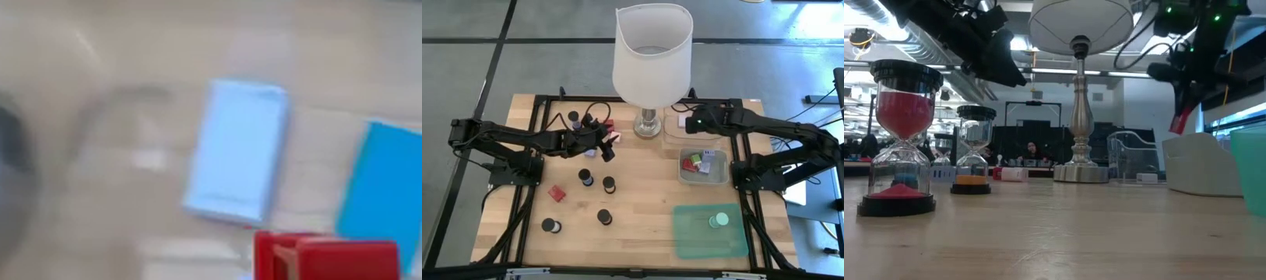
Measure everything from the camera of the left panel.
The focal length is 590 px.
Length of the white block near x=238, y=149 (longest side)?
Answer: Roughly 65 millimeters
80 millimeters of clearance, enough for the white block near x=238, y=149?
Answer: Yes
Give the 3D distance separating the white block near x=238, y=149 and the blue block near x=390, y=193.
Answer: Roughly 69 millimeters
